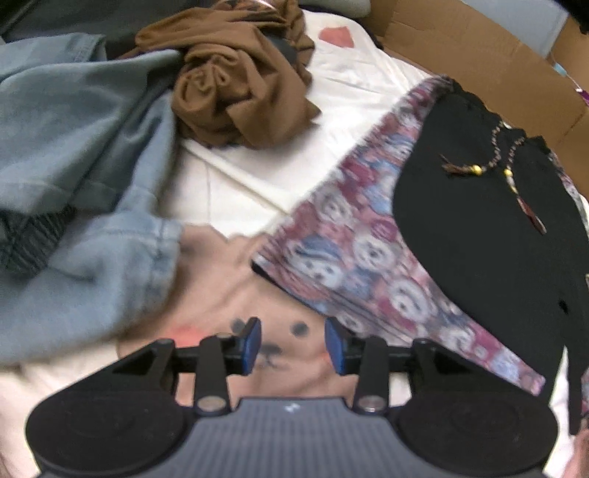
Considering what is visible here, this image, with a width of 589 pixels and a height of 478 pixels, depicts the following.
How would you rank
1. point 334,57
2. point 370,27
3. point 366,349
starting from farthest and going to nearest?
point 370,27 > point 334,57 > point 366,349

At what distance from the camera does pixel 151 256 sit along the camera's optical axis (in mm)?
162

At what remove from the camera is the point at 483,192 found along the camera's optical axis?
0.256 metres

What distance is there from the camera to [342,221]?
22.3cm

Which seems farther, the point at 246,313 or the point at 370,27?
the point at 370,27

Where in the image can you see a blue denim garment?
[74, 146]

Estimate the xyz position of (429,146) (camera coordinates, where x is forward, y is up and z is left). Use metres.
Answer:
(0.278, 0.128, -0.163)

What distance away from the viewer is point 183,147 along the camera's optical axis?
9.18 inches

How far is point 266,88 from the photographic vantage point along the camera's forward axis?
0.198 m

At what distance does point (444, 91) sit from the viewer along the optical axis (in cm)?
33.8

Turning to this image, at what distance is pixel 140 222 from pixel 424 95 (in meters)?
0.378

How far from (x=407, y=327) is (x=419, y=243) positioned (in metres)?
0.080

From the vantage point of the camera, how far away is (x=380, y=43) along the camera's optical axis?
1.428 ft

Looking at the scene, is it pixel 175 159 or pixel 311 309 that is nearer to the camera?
pixel 311 309

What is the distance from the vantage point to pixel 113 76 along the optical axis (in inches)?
6.11

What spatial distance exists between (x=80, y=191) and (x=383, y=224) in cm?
26.6

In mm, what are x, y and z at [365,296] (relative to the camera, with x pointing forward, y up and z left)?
(194, -33, -52)

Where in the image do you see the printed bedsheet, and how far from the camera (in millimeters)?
(257, 191), 226 millimeters

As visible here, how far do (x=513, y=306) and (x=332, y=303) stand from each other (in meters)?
0.189

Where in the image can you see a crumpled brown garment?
[235,81]
